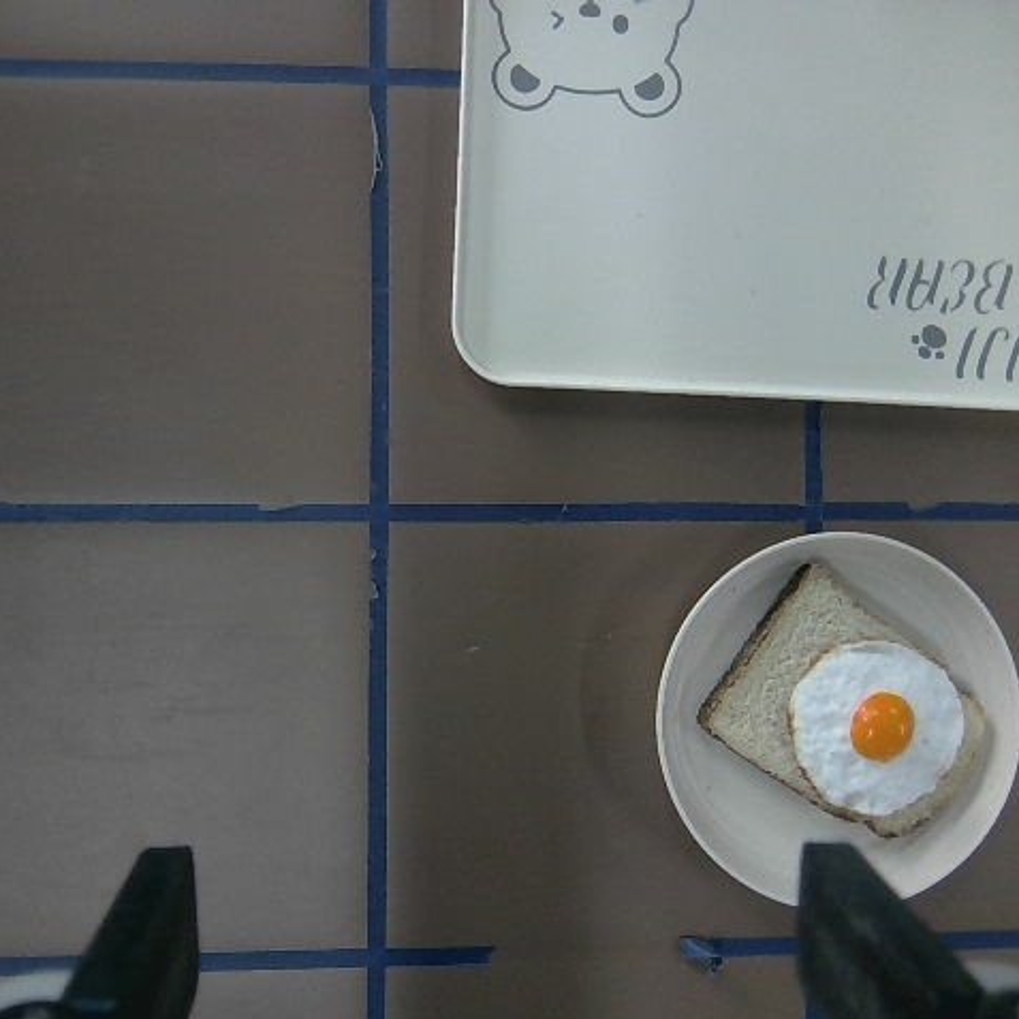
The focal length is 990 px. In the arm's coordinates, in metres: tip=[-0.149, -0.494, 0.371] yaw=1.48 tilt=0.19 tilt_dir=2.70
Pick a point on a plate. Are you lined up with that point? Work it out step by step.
Plate: at (750, 823)
Where the gripper would land: (396, 668)
Offset right in the picture: about 0.189 m
Offset up in the picture: about -0.085 m
Picture right, in the arm's axes = (cos(yaw), sin(yaw)) = (cos(1.48), sin(1.48)) = (0.091, 0.996)
Picture up, in the arm's axes = (-sin(yaw), cos(yaw)) = (-0.996, 0.091)
Move = offset right * picture right + offset up * picture up = 0.189 * (0.091, 0.996) + (-0.085) * (-0.996, 0.091) = (0.102, 0.181) m
New position = tip + move = (-0.149, -0.494) + (0.102, 0.181) = (-0.047, -0.313) m
Distance to move = sqrt(0.102^2 + 0.181^2) = 0.208 m
Lined up (within 0.02 m)? 0.208 >= 0.02, so no
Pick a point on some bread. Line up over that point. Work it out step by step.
Bread: at (817, 618)
Where the gripper would land: (396, 668)
Offset right in the picture: about 0.222 m
Offset up in the picture: about 0.024 m
Picture right, in the arm's axes = (cos(yaw), sin(yaw)) = (cos(1.48), sin(1.48)) = (0.091, 0.996)
Picture up, in the arm's axes = (-sin(yaw), cos(yaw)) = (-0.996, 0.091)
Move = offset right * picture right + offset up * picture up = 0.222 * (0.091, 0.996) + 0.024 * (-0.996, 0.091) = (-0.004, 0.223) m
New position = tip + move = (-0.149, -0.494) + (-0.004, 0.223) = (-0.153, -0.271) m
Distance to move = sqrt((-0.004)^2 + 0.223^2) = 0.223 m
Lined up before moving (within 0.02 m)? 0.223 >= 0.02, so no
